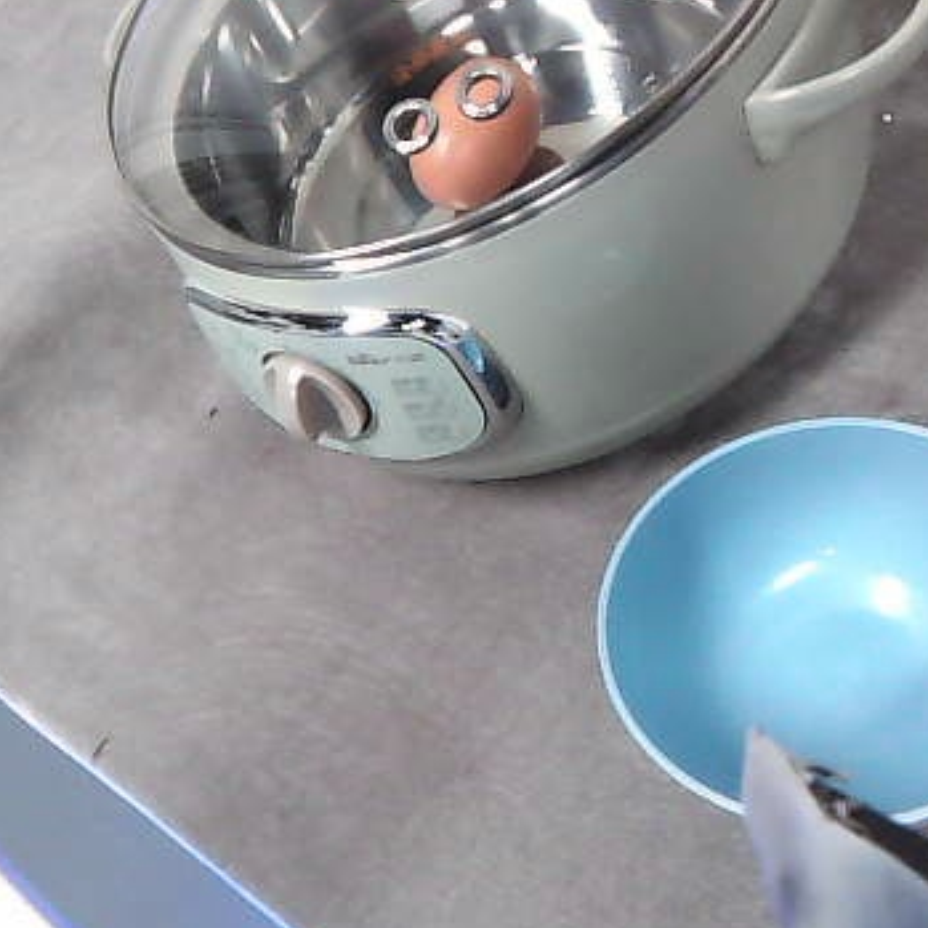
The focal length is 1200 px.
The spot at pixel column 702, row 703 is 1.9 centimetres above the table.
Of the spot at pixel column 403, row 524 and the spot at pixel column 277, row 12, the spot at pixel column 277, row 12 is higher.
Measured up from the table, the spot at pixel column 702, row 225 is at 9.5 centimetres.
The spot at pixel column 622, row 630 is 4.8 centimetres above the table.
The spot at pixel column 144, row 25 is 13.4 centimetres above the table.
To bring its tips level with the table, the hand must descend 24.8 centimetres.
